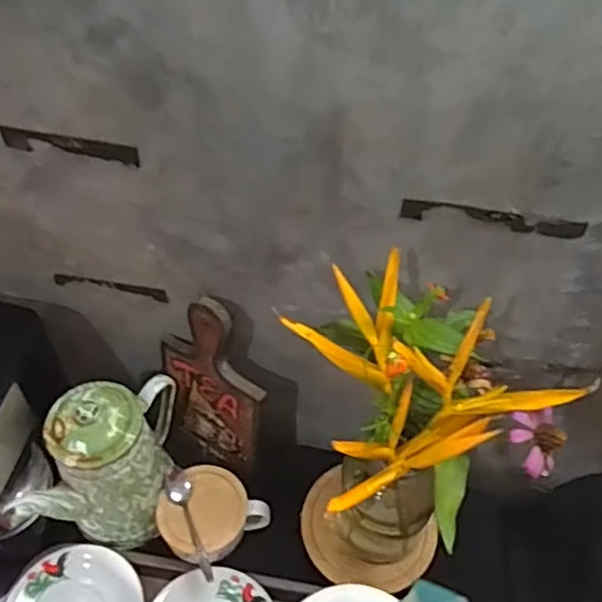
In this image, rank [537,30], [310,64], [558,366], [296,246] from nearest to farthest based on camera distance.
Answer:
[537,30]
[310,64]
[296,246]
[558,366]

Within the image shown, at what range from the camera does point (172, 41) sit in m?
0.437

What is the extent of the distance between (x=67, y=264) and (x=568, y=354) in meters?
0.502

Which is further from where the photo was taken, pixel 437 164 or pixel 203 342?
pixel 203 342

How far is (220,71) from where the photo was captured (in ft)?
1.481

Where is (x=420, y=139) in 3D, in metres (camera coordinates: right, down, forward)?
(0.085, -0.116, 0.462)

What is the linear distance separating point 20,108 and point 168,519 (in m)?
0.445

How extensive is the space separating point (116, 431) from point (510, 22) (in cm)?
49.0

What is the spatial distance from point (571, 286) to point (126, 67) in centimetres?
40.3

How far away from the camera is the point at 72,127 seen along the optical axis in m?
0.505

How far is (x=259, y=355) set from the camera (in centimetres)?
71.9

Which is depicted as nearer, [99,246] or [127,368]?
[99,246]

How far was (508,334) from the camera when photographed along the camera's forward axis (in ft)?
2.020

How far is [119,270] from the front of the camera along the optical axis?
25.50 inches

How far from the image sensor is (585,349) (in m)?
0.617

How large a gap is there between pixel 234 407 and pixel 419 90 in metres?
0.396

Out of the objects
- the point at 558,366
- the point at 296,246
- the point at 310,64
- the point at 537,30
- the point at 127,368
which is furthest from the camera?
the point at 127,368

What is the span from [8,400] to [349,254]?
0.347m

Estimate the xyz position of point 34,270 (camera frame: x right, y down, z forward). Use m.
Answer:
(-0.268, -0.031, 0.648)

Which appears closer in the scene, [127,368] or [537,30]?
[537,30]

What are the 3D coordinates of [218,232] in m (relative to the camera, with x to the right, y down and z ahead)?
(-0.074, -0.061, 0.578)

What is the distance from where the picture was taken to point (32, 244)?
622 millimetres

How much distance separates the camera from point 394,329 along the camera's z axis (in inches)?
20.77
